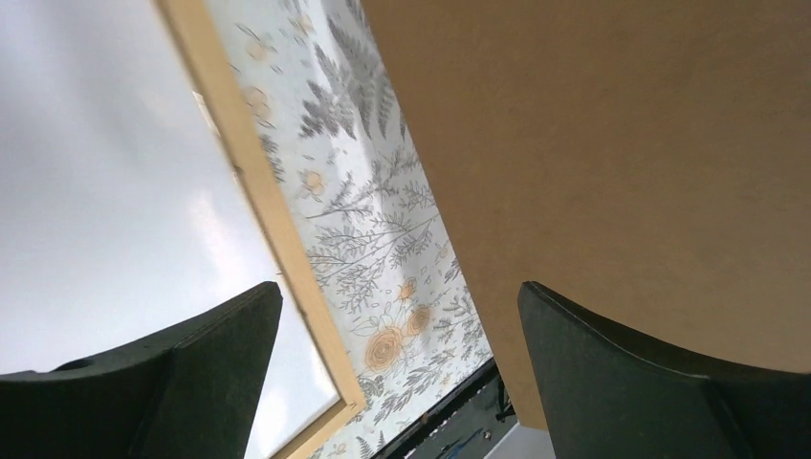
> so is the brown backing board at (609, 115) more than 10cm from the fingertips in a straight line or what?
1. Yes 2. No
1.
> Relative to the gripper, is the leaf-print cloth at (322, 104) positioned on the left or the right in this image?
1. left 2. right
1.
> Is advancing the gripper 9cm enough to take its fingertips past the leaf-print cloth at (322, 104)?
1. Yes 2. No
2.
